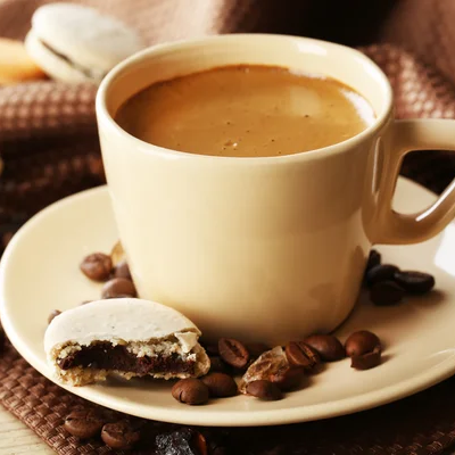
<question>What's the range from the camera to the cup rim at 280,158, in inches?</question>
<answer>12.3</answer>
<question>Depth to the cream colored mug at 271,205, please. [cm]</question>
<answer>32.0</answer>
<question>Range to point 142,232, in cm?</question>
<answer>33.7</answer>
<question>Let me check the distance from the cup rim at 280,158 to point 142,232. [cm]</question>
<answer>4.7</answer>
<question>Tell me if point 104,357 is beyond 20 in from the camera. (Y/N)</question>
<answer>N.</answer>
